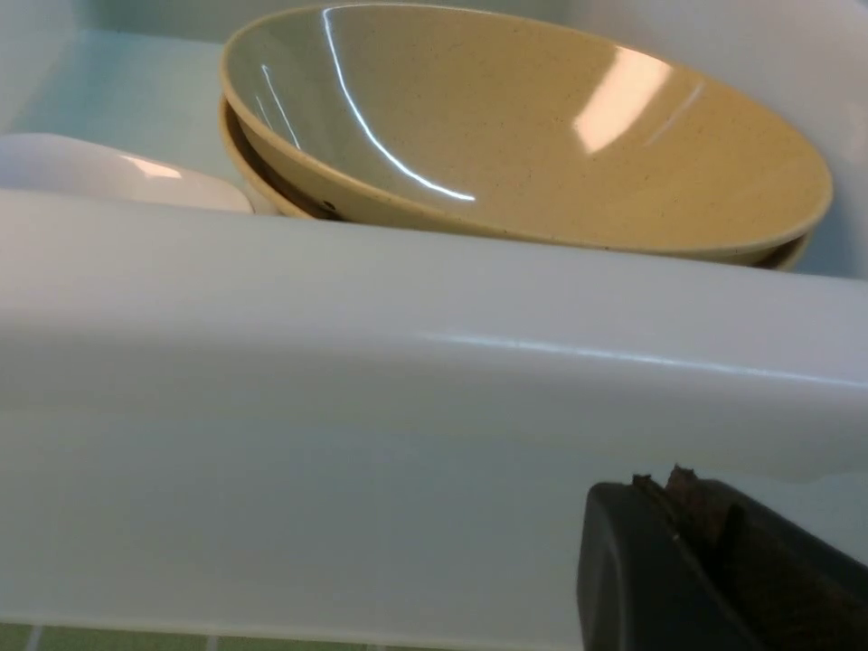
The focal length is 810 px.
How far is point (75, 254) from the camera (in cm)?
13.6
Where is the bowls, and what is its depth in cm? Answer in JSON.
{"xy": [536, 136], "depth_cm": 40.5}
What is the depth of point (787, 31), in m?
0.331
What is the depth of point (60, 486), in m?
0.179
